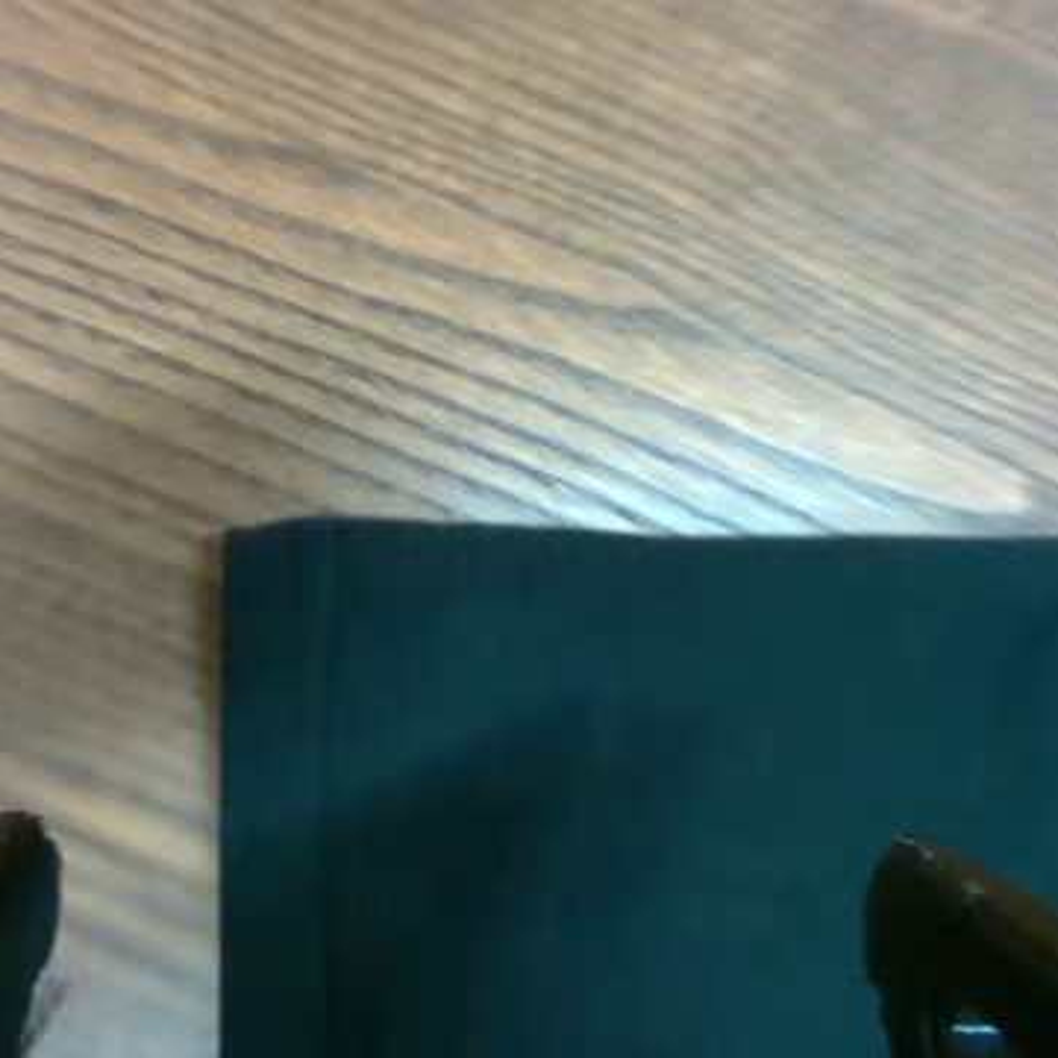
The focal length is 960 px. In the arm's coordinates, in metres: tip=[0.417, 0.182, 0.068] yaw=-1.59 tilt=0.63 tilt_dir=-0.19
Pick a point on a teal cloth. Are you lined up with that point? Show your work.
Teal cloth: pixel (595, 739)
Spot straight below the gripper: (414, 792)
Gap right in the picture: about 0.032 m
Gap up in the picture: about 0.009 m
Picture right, in the arm's axes = (cos(yaw), sin(yaw)) = (cos(-1.59), sin(-1.59)) = (-0.019, -1.000)
Picture up, in the arm's axes = (-sin(yaw), cos(yaw)) = (1.000, -0.019)
Move = gap right * picture right + gap up * picture up = 0.032 * (-0.019, -1.000) + 0.009 * (1.000, -0.019) = (0.008, -0.032) m
Target = tip + move = (0.417, 0.182) + (0.008, -0.032) = (0.425, 0.150) m
Distance to move = sqrt(0.008^2 + (-0.032)^2) = 0.033 m
Lined up (within 0.02 m)? 0.033 >= 0.02, so no
